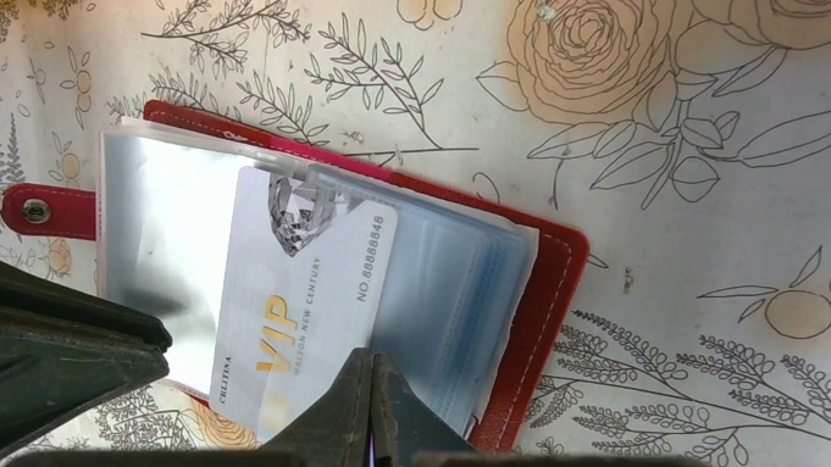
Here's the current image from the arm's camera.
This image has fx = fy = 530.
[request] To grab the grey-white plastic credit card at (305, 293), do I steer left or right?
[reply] left
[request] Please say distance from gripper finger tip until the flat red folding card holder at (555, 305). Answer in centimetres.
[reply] 5.2 cm
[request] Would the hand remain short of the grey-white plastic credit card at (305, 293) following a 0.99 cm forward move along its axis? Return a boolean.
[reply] true
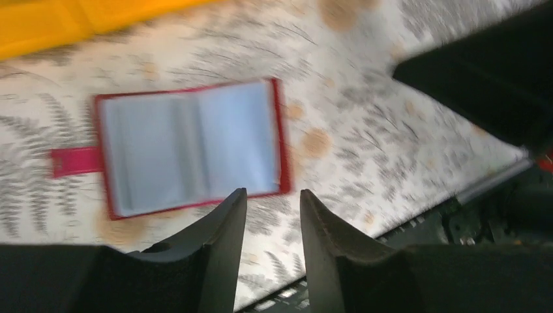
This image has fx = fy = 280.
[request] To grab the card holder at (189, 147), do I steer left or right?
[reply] left
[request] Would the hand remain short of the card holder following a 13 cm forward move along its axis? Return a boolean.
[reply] false
